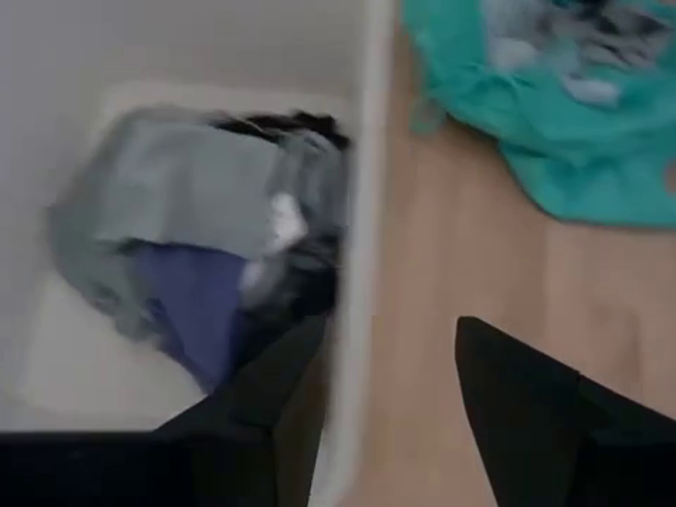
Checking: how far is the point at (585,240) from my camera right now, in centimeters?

About 41.9 cm.

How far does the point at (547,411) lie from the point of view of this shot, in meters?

0.065 m from the camera.

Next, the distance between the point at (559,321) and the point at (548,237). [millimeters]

Straight line: 80 mm.

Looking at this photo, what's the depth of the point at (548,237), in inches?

Its depth is about 16.5 in.

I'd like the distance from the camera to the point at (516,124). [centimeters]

The depth is 41.6 cm.

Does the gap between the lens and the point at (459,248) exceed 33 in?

no

